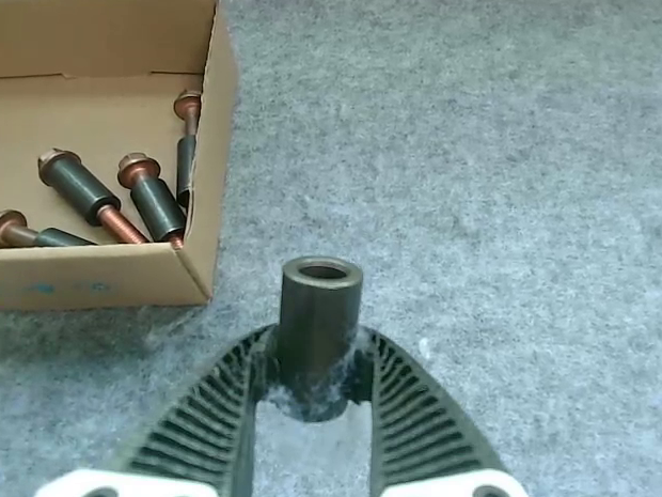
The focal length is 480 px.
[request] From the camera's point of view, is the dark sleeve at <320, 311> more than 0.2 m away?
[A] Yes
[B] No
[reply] B
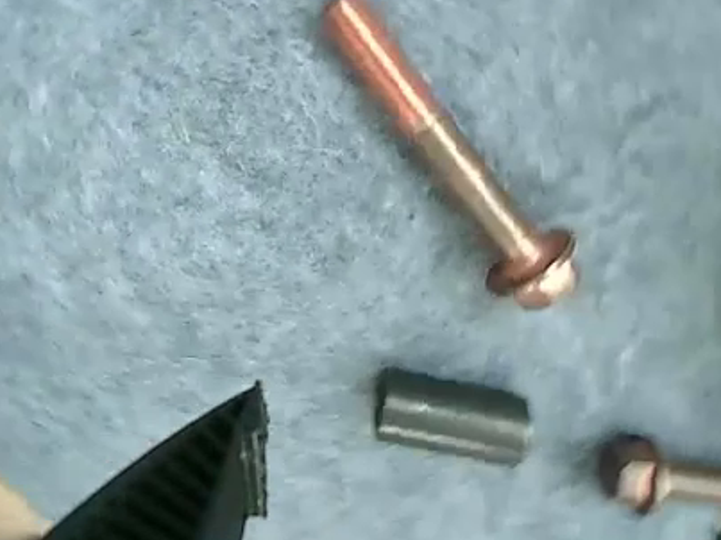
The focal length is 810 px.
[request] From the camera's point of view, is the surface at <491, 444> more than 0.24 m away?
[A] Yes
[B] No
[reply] B
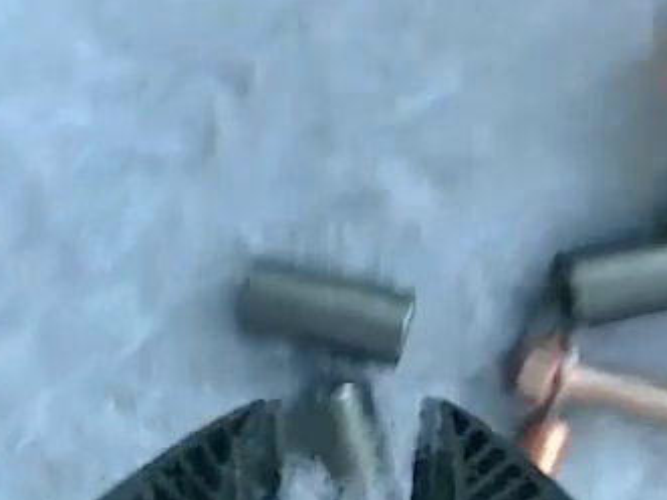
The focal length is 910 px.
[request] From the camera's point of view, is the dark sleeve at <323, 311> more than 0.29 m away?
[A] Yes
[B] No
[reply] B
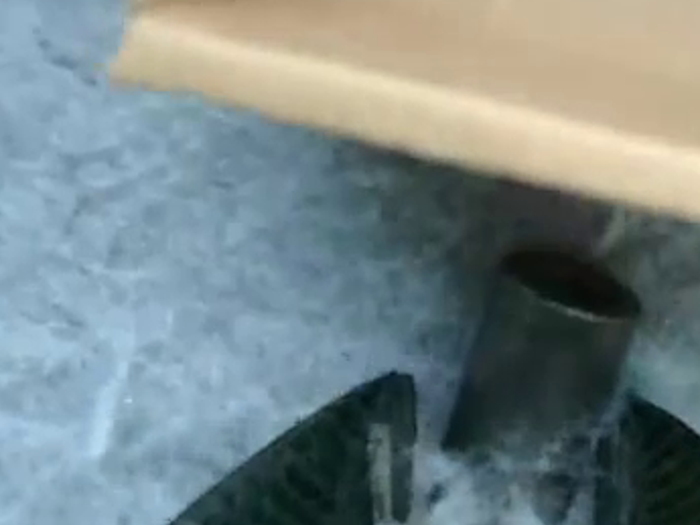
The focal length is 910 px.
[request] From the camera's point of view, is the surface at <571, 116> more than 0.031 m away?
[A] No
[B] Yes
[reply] B
